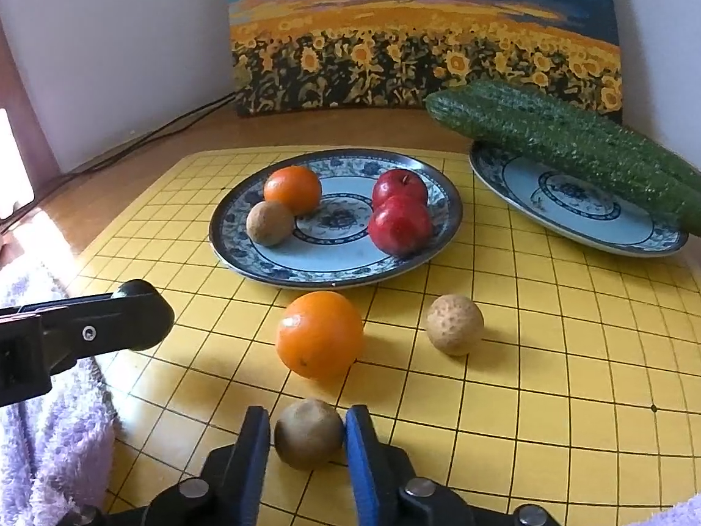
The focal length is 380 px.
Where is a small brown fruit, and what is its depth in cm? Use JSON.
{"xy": [309, 434], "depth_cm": 11.6}
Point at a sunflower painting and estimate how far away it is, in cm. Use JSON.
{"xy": [425, 14], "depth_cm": 30.6}
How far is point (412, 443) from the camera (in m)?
0.127
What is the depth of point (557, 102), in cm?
20.8
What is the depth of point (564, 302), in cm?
15.6
